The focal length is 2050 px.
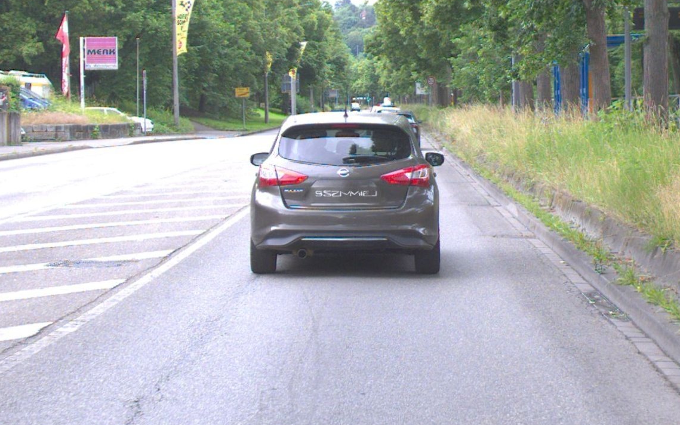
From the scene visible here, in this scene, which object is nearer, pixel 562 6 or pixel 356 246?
pixel 356 246

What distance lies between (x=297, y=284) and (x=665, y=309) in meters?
4.40

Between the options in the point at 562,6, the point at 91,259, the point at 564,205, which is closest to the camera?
the point at 91,259

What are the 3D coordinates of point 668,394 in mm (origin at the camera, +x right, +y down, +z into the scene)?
(1795, 989, 11181)

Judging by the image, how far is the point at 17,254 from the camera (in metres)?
21.2

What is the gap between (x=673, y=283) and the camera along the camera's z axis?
648 inches

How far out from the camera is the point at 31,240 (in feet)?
76.8

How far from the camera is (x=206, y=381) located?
11.3 metres

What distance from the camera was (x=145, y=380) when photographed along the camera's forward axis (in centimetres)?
1132

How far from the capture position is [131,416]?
10084 millimetres

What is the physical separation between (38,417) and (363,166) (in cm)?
841

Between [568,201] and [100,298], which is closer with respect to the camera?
[100,298]

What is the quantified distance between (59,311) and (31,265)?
4.79 metres

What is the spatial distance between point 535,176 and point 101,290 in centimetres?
2098

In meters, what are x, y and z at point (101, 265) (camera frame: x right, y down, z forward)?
(-2.29, 0.51, 19.75)

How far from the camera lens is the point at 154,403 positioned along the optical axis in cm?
1068

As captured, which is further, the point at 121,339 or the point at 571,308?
the point at 571,308

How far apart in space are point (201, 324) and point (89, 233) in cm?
1046

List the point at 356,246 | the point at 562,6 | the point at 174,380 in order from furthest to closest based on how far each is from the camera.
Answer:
the point at 562,6 > the point at 356,246 > the point at 174,380

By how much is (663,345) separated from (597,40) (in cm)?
2965

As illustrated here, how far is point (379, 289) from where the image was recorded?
57.0 feet

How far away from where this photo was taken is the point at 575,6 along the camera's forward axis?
43.7 meters

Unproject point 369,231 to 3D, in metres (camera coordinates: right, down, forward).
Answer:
(0.26, 0.16, 17.84)
